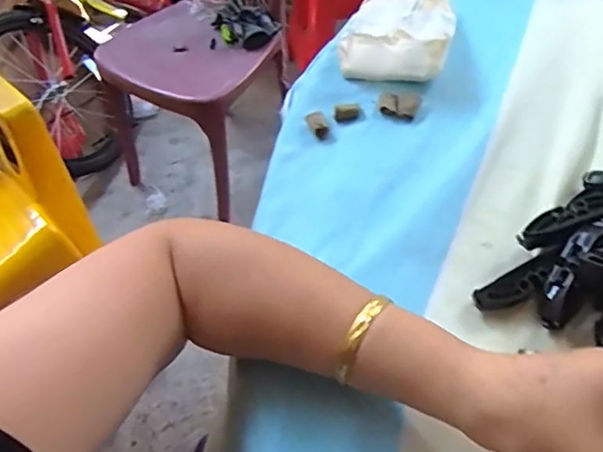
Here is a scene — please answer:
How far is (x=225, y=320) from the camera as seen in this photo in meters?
0.320

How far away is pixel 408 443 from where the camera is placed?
0.315 meters

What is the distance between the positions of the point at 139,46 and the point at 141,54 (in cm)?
3.5

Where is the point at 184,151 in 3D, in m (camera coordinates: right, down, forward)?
(-0.375, -0.246, 1.688)

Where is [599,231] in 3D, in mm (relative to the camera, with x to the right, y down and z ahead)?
(194, 2, 345)

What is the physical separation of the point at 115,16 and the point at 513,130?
2.070 meters

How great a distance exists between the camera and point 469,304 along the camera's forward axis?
366 millimetres

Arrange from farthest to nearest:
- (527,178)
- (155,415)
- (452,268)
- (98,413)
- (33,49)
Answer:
(33,49) → (155,415) → (527,178) → (452,268) → (98,413)

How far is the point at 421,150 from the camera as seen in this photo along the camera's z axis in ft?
1.478

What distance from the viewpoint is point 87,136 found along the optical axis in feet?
5.838

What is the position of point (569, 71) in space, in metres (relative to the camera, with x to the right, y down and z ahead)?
(0.260, -0.150, 0.493)

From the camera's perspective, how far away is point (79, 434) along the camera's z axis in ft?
0.952

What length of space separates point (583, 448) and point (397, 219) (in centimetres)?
20.2

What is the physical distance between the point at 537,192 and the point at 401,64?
0.554ft

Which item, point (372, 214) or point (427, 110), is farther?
point (427, 110)

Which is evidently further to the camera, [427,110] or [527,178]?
[427,110]

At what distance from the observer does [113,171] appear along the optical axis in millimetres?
1677

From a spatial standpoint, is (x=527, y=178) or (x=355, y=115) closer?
(x=527, y=178)

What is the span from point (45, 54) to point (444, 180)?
1582 millimetres

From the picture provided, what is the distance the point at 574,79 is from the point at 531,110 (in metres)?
0.068

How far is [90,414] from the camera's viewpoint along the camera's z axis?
29.4cm

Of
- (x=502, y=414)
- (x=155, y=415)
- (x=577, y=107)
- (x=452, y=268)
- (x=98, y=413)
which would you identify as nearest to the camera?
(x=502, y=414)

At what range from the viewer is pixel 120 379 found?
0.307 meters
